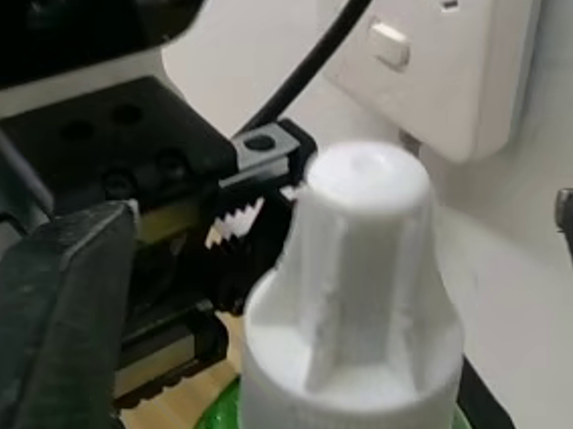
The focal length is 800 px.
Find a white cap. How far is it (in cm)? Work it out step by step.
Pixel: (353, 332)
Edges: (243, 323), (462, 333)
Apparent span = √((462 - 243)² + (333 - 323)²) = 219 px
True span ≈ 2.8 cm
Depth = focal length · true span / apparent span = 800 · 2.8 / 219 = 10.2 cm
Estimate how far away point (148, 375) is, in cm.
15.8
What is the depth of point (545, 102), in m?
0.292
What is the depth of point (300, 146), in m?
0.164
